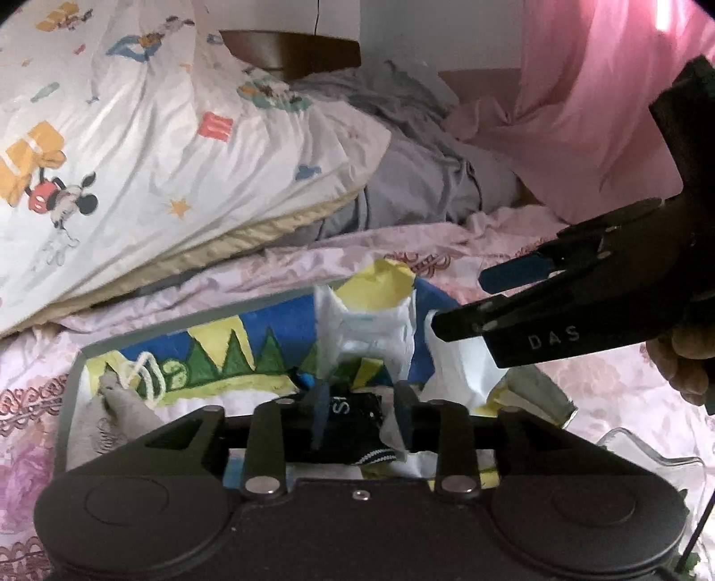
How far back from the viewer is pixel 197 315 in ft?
1.001

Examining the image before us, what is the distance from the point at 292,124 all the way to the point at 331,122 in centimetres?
6.5

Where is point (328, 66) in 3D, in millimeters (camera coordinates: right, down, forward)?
(-123, -906, 1016)

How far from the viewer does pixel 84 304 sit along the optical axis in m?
0.279

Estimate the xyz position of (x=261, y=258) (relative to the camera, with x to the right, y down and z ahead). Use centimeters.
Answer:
(-12.1, -5.9, 39.3)

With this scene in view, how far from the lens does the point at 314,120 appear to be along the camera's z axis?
16.12 inches

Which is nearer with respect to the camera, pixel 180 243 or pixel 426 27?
pixel 180 243

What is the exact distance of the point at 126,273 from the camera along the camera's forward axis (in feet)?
0.951

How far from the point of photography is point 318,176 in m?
0.391

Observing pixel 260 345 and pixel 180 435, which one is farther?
pixel 260 345

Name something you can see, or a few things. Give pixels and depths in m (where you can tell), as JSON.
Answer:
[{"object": "painted box", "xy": [250, 340], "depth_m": 0.313}, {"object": "dark garment", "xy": [353, 406]}]

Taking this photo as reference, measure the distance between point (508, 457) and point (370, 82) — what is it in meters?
1.036

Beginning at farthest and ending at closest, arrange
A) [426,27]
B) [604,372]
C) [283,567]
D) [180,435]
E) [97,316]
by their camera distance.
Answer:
[426,27], [97,316], [604,372], [180,435], [283,567]

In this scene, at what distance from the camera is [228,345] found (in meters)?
0.305

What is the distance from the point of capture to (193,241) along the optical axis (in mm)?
328

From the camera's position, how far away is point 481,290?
0.383m

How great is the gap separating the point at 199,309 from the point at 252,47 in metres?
1.009

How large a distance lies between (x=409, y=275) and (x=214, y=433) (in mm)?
299
